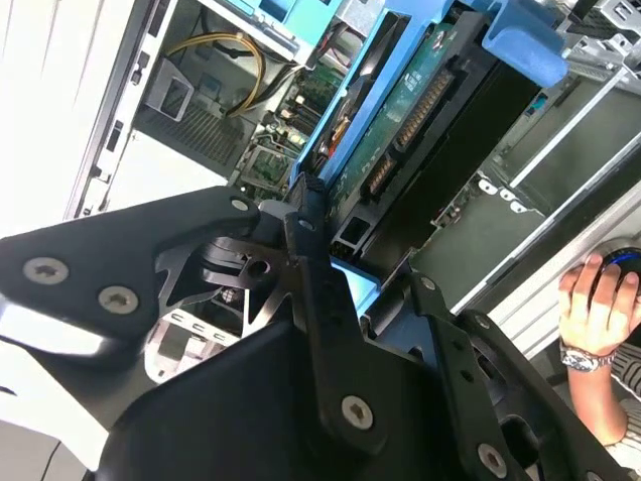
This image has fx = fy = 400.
Prompt: how far away is pixel <245, 425> from the camera in this shot
In meters, please. A rough figure will do.
Response: about 0.06 m

Prompt: In terms of depth, which comes first from the camera: pixel <34, 280> or pixel <203, 236>?
Response: pixel <34, 280>

Prompt: Pixel <54, 23>: more than 0.68 m from the lens or not? True or false?
Response: false

Prompt: Work out how far pixel <256, 98> is from the camera's viewpoint. In meters, please. A rough figure will do.
Response: about 0.41 m

Prompt: how far away is pixel <219, 83> from the camera in this shot
In meters, please. A rough figure will do.
Response: about 0.42 m

